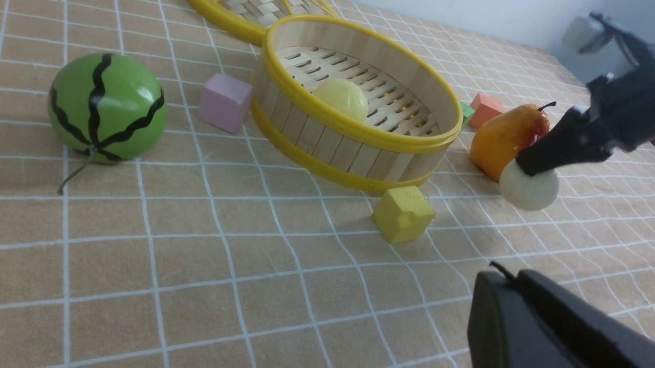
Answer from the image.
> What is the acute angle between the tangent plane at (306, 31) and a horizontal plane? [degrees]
84
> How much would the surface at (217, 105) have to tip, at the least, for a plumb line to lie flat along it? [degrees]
3
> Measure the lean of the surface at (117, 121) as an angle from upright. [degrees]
26
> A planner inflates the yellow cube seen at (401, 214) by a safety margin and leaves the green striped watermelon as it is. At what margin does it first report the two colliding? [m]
0.183
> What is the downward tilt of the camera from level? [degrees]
38
